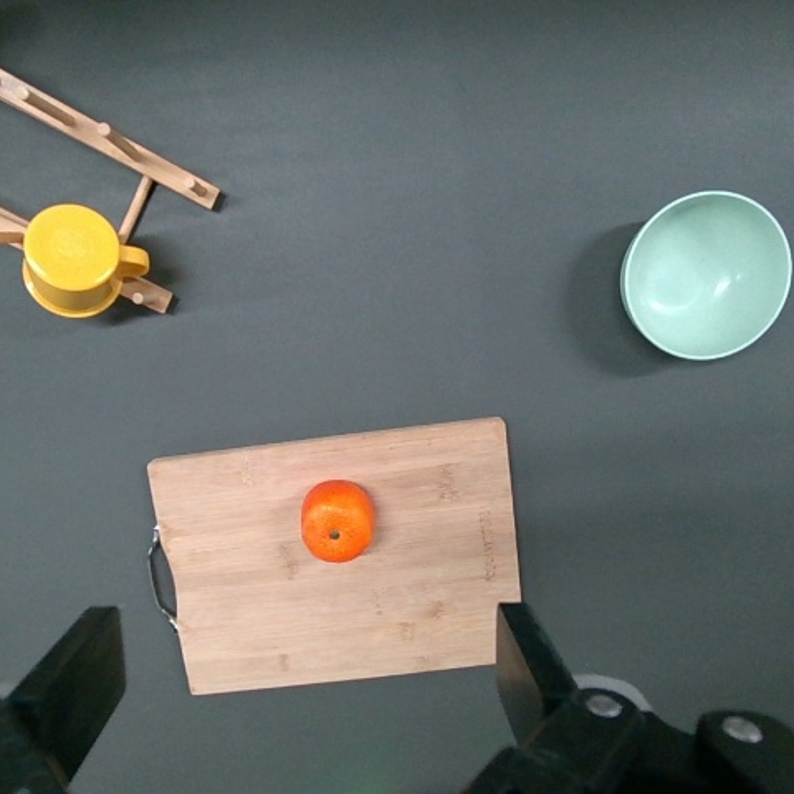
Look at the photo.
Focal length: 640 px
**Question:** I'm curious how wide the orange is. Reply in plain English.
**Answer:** The orange is roughly 6.0 cm across.

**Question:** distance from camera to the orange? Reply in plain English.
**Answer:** The camera depth at the orange is 53.8 cm.

